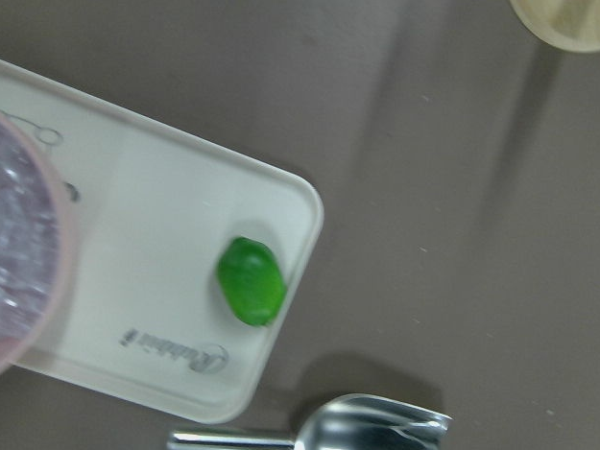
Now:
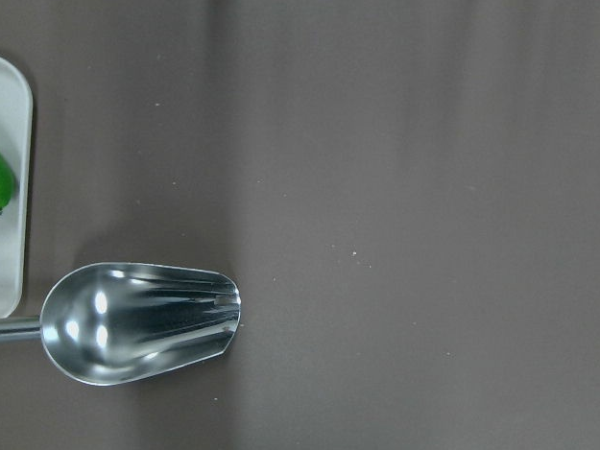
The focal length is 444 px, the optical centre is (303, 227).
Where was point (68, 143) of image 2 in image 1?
[332, 265]
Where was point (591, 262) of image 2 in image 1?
out of view
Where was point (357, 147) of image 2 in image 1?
[575, 323]
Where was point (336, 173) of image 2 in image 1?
[553, 341]
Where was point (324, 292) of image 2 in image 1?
[514, 440]
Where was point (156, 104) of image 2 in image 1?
[421, 249]
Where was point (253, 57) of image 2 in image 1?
[514, 229]
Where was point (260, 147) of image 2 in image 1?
[498, 305]
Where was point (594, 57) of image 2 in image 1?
out of view
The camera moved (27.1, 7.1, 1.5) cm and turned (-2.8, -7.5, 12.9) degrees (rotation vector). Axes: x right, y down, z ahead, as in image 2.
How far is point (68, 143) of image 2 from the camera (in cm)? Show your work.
Match in image 1: (332, 265)
Lens distortion: small
Without the rotation = (332, 265) rotated by (2.8, 7.5, -12.9) degrees = (396, 230)
Shift in x = 396 - 68 = 328 px
Pixels from centre = 396 - 303 = 93 px
Depth = (focal length * move right - pixels from centre * move ahead) / shift = (444 * 27.1 - 93 * 1.5) / 328 = (12032.4 - 139.5) / 328 = 11892.9 / 328 = 36.3 cm
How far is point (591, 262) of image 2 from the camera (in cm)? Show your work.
Match in image 1: out of view, so can't triangulate
Depth by eye: about 37.3 cm
